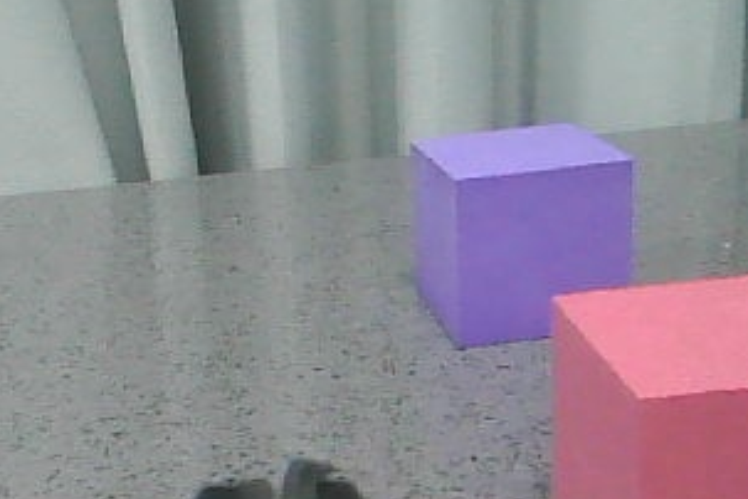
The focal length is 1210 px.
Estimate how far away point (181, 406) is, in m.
0.386
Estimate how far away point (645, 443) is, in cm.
23.9
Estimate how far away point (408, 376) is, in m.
0.391
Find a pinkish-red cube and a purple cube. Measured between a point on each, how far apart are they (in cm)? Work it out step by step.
Pinkish-red cube: pixel (741, 421), depth ≈ 23.8 cm
Purple cube: pixel (522, 211), depth ≈ 39.6 cm
Gap in the image plane ≈ 5.1 cm
Depth gap = 39.6 - 23.8 = 15.8 cm
Total distance = √(gap in the image plane² + depth gap²) = √(5.1² + 15.8²) = 16.6 cm
